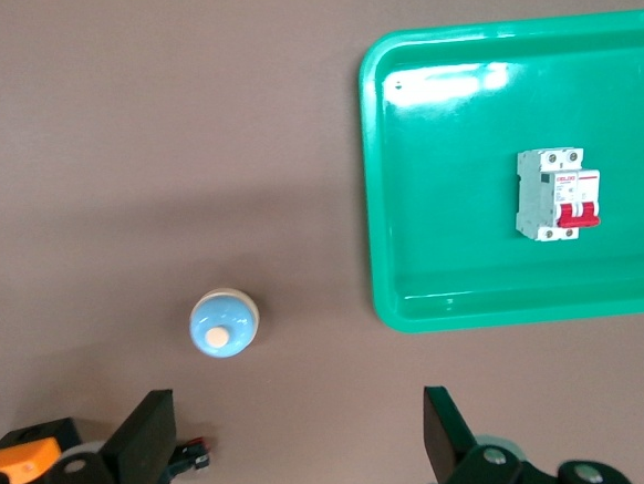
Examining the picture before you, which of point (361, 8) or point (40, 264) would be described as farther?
point (40, 264)

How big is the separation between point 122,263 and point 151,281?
0.106ft

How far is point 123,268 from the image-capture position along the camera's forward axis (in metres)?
0.413

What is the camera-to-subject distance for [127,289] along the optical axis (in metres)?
0.418

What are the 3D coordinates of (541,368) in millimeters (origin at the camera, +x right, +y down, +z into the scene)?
(230, 132, 443)

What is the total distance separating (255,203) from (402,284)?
16.2cm

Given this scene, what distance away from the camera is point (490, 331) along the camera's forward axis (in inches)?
17.03

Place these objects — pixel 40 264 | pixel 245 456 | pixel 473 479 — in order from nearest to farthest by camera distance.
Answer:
pixel 473 479
pixel 40 264
pixel 245 456

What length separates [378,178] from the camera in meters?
0.366

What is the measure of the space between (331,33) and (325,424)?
1.262 feet

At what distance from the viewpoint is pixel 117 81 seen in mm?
373

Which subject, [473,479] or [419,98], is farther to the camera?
[419,98]

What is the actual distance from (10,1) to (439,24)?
36.2 centimetres

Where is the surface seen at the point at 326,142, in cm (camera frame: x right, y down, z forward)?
(0.5, -9.0, 38.7)

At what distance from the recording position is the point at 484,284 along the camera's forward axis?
0.419 meters

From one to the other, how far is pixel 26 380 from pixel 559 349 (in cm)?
55.1

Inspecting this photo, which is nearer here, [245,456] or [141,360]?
[141,360]

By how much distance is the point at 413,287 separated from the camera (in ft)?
1.376

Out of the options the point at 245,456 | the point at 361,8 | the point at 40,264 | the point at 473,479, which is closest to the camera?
the point at 473,479

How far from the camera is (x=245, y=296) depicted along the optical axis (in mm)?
417

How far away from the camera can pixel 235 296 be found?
408mm

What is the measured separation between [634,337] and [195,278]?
0.451 metres

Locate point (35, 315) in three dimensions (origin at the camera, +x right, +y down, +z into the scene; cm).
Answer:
(-28.3, 7.2, 42.3)
